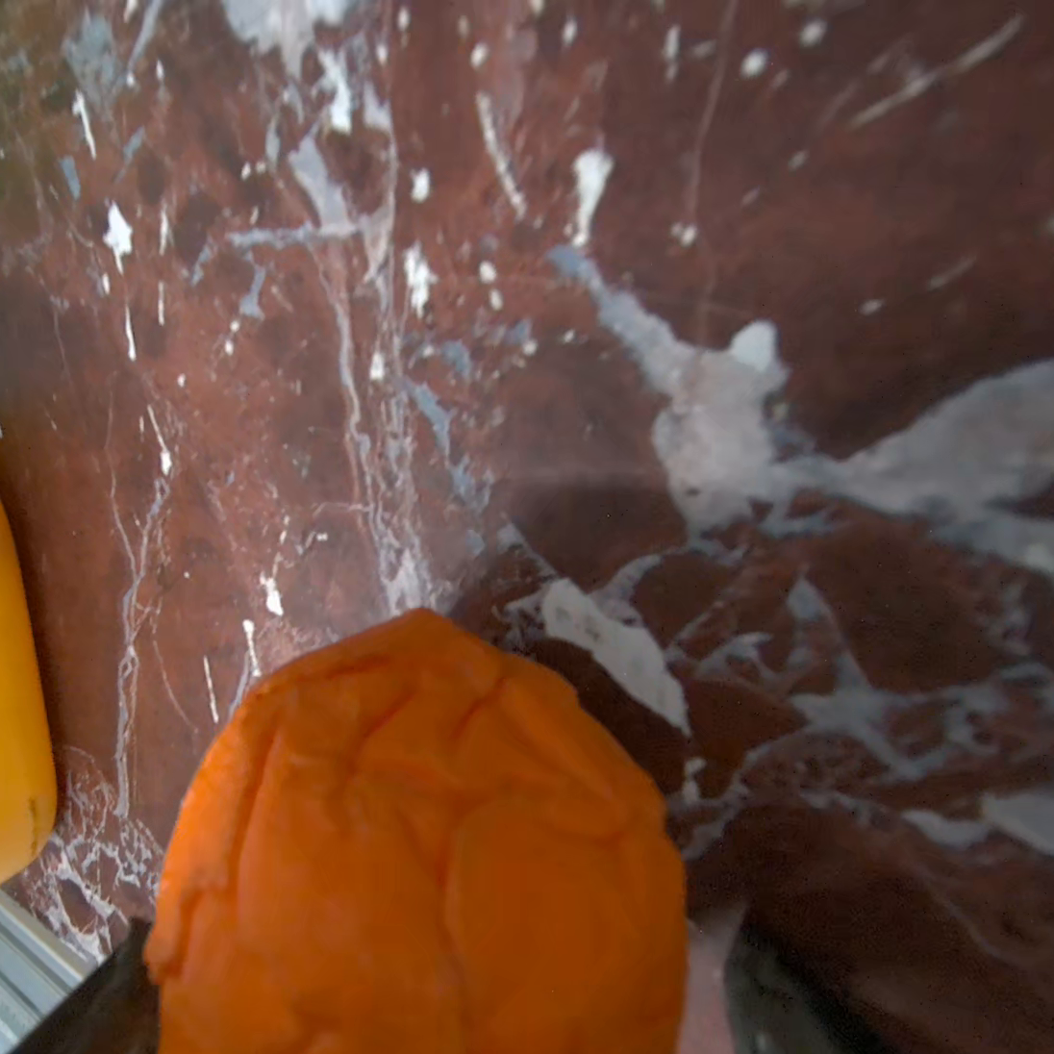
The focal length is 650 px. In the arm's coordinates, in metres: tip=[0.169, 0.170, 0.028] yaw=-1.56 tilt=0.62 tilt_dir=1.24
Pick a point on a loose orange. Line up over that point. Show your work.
Loose orange: pixel (420, 878)
Spot straight below the gripper: (448, 950)
Offset right in the picture ≈ 0.007 m, after correcting for the viewing angle (in raw pixels, the point is left of the landing spot)
Offset up in the picture ≈ 0.025 m
Picture right, in the arm's axes = (cos(yaw), sin(yaw)) = (cos(-1.56), sin(-1.56)) = (0.011, -1.000)
Picture up, in the arm's axes = (-sin(yaw), cos(yaw)) = (1.000, 0.011)
Move = offset right × picture right + offset up × picture up = 0.007 × (0.011, -1.000) + 0.025 × (1.000, 0.011) = (0.025, -0.007) m
New position = tip + move = (0.169, 0.170) + (0.025, -0.007) = (0.194, 0.163) m
Length of the move = √(0.025² + (-0.007)²) = 0.026 m
Lined up before moving (within 0.02 m)? 0.026 ≥ 0.02, so no
